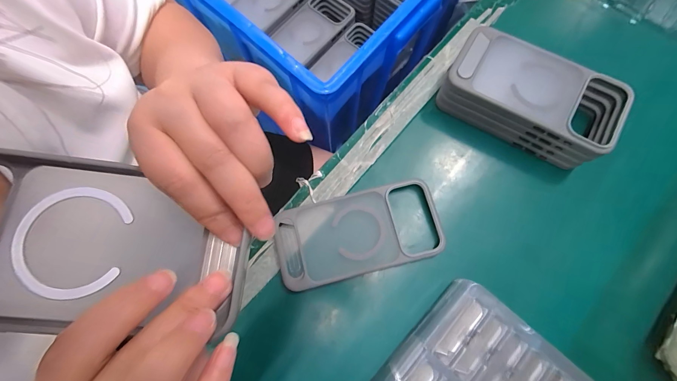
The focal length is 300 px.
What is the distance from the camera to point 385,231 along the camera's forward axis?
30.3 centimetres

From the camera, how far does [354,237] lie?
0.307 m

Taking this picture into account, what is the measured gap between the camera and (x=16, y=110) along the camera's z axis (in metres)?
0.174

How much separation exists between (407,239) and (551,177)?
0.170 m

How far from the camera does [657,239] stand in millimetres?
300

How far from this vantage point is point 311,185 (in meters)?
0.331

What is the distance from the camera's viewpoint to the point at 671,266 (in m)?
0.292

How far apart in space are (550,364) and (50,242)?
1.152 ft

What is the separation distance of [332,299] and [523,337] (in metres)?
0.170

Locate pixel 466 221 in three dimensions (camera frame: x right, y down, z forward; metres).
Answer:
(0.136, 0.033, 0.318)

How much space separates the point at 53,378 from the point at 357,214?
240 millimetres

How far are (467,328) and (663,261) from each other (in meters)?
0.214

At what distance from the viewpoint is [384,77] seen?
1.707ft

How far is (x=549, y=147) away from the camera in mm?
305

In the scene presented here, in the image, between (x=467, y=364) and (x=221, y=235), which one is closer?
(x=221, y=235)

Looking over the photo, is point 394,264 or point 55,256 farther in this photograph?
point 394,264

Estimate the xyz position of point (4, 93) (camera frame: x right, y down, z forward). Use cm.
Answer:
(-18.6, -5.4, 16.8)

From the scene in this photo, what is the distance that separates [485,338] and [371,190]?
165 mm

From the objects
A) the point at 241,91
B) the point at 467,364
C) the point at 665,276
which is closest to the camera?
the point at 241,91

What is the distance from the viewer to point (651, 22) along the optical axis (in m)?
0.357

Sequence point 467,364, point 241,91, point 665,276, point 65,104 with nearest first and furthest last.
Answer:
point 241,91, point 65,104, point 467,364, point 665,276

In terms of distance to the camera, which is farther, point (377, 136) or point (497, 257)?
point (377, 136)

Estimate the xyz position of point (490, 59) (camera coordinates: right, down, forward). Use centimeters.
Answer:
(15.7, -13.4, 30.9)
